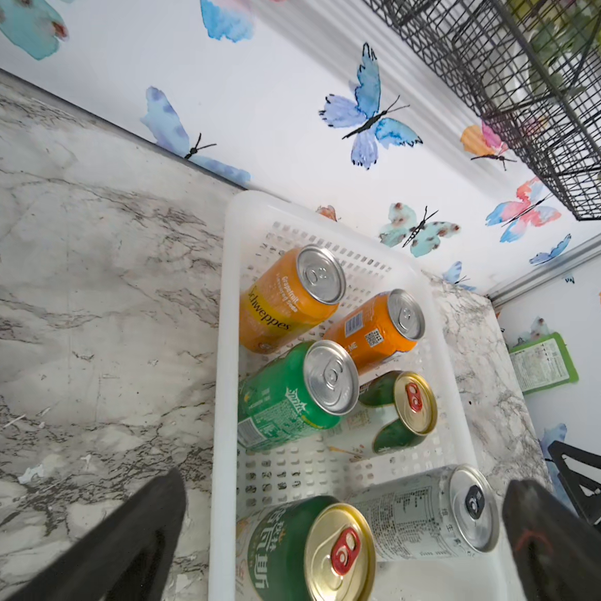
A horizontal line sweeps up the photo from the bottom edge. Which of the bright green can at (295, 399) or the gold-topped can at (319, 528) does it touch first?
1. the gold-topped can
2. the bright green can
1. the gold-topped can

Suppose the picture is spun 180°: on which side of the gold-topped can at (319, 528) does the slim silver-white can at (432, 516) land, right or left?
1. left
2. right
1. left

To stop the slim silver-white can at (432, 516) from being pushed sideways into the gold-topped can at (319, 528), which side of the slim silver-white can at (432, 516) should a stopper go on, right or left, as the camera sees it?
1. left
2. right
1. left

